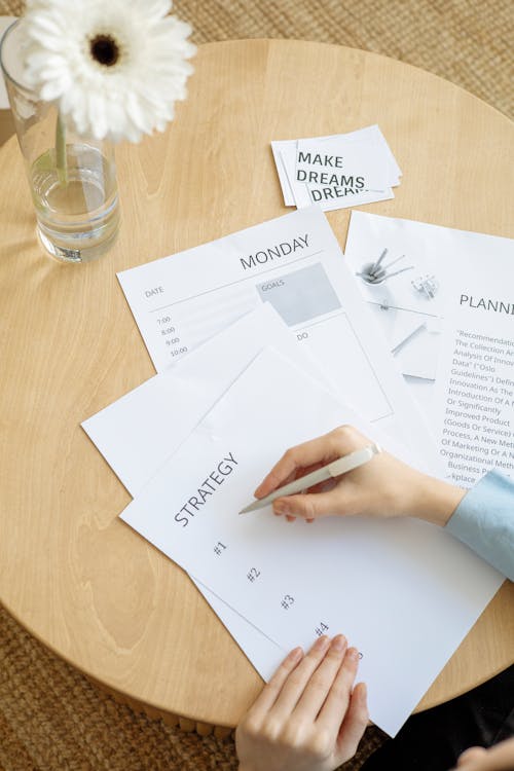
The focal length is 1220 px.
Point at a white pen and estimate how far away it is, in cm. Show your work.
Pixel: (318, 476)
Opposite edges: (240, 512), (379, 447)
Span in the image = √((379 - 240)² + (512 - 447)²) = 153 px
Actual span ≈ 13.3 cm
Depth = focal length × actual span / span in the image = 1220 × 13.3 / 153 = 106.1 cm
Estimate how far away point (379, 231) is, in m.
1.203
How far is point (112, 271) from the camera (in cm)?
116.2
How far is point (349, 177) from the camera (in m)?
1.225
